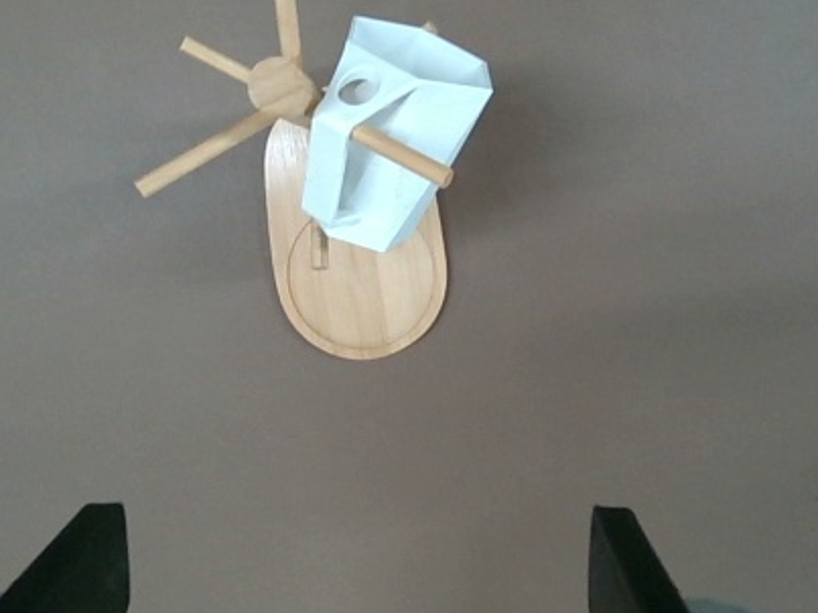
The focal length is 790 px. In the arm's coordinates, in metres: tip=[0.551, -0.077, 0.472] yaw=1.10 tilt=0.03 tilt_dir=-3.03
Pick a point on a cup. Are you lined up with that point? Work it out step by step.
Cup: at (406, 130)
Spot straight below the gripper: (407, 299)
Error right in the picture: about 0.007 m
Error up in the picture: about 0.110 m
Picture right, in the arm's axes = (cos(yaw), sin(yaw)) = (cos(1.10), sin(1.10)) = (0.454, 0.891)
Picture up, in the arm's axes = (-sin(yaw), cos(yaw)) = (-0.891, 0.454)
Move = error right * picture right + error up * picture up = 0.007 * (0.454, 0.891) + 0.110 * (-0.891, 0.454) = (-0.095, 0.056) m
Goal = tip + move = (0.551, -0.077) + (-0.095, 0.056) = (0.456, -0.021) m
Distance to move = sqrt((-0.095)^2 + 0.056^2) = 0.110 m
Lined up (within 0.02 m)? 0.110 >= 0.02, so no
